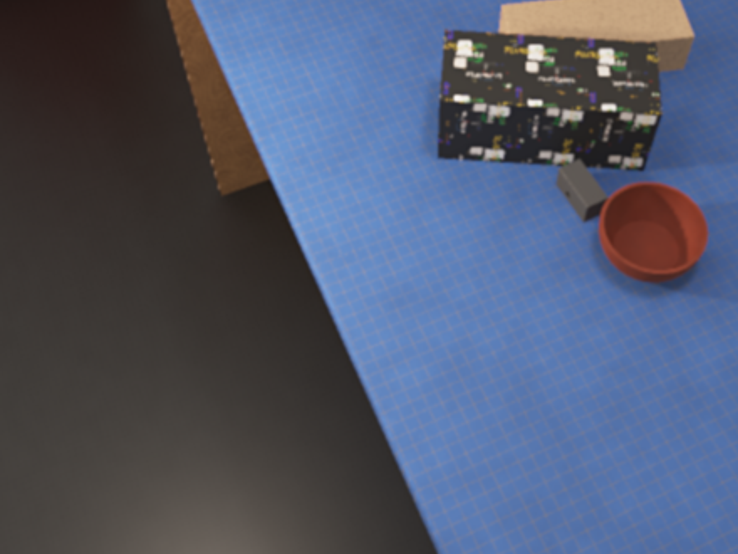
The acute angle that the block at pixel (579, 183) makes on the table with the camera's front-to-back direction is 22°.
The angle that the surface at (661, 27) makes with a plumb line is 90°.
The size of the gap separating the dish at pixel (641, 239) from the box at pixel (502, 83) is 2.0 inches.
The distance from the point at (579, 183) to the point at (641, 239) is 3.7 inches.
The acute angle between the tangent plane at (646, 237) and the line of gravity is 90°.
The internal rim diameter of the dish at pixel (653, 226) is 4.3 inches.
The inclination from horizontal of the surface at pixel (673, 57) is 90°.
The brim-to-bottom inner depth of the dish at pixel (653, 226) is 1.9 inches.
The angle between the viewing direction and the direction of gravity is 29°.
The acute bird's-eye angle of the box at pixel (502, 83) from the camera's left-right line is 5°.
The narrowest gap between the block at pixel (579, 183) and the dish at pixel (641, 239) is 0.3 inches.
